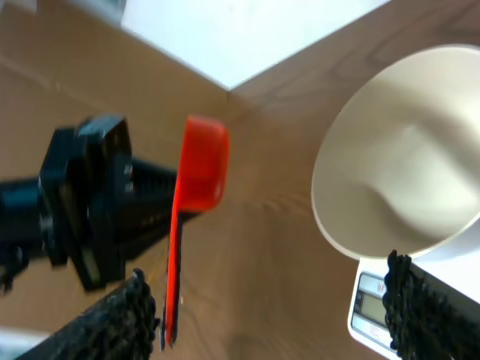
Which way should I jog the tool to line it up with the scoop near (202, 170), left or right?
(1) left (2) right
1
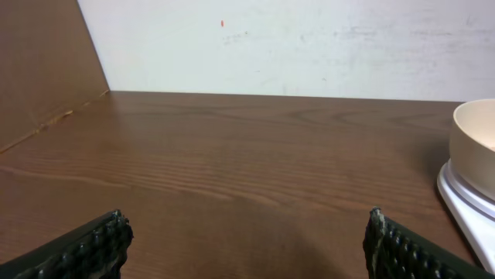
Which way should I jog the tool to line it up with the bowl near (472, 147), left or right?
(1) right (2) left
1
